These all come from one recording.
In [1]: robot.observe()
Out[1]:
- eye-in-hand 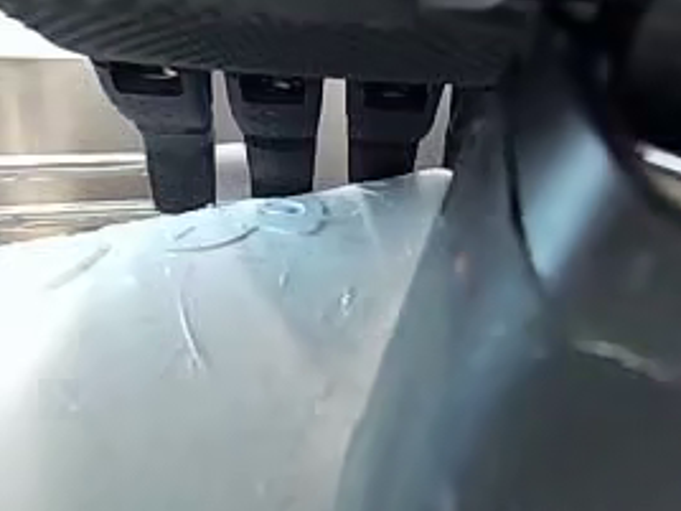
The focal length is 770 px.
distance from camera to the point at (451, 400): 6.0 centimetres
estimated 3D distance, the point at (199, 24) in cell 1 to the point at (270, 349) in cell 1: 3.9 centimetres
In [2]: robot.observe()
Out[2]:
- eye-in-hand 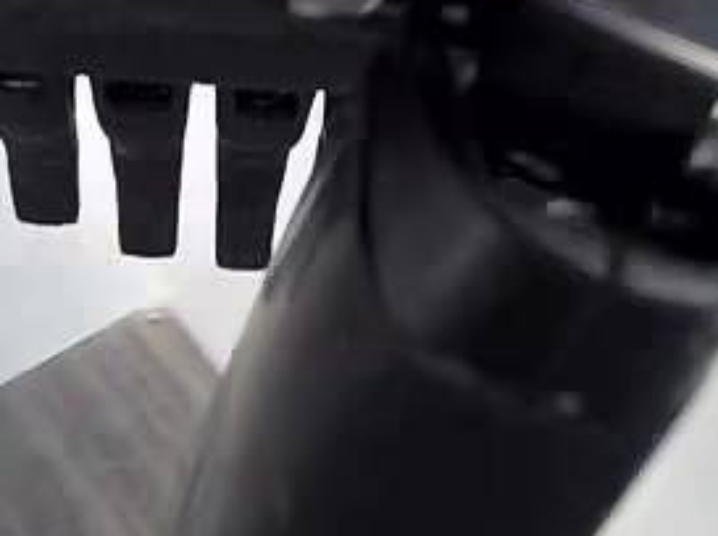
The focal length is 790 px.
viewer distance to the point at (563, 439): 6.0 centimetres
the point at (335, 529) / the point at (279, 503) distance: 0.5 centimetres
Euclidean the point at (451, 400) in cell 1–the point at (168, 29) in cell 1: 4.1 centimetres
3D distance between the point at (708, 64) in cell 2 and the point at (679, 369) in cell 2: 2.2 centimetres
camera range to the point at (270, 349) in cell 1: 9.1 centimetres
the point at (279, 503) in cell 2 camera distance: 6.8 centimetres
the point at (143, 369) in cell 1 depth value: 8.7 centimetres
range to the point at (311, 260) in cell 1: 10.2 centimetres
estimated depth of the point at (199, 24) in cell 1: 6.8 centimetres
